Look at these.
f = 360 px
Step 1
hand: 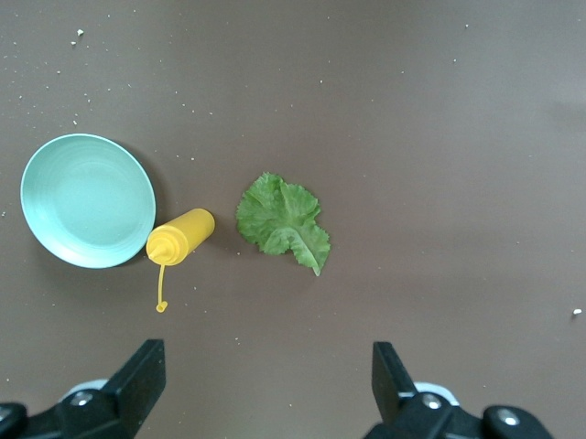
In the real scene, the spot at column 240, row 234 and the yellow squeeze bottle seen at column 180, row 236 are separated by 14.8 cm, point to point.
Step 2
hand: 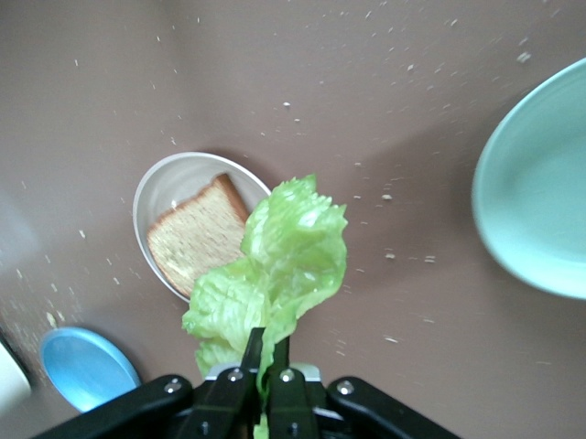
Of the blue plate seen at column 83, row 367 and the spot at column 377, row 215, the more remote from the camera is the blue plate seen at column 83, row 367.
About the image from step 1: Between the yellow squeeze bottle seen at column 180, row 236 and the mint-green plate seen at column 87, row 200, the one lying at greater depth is the mint-green plate.
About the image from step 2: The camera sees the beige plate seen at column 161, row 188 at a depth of 39.8 cm.
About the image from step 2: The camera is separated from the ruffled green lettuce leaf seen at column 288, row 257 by 15.2 cm.
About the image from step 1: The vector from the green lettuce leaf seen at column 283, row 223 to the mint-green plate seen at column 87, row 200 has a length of 29.9 cm.
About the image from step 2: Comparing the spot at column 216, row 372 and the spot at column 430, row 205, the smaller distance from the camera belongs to the spot at column 216, row 372.
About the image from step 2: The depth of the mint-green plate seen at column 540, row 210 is 30.1 cm.
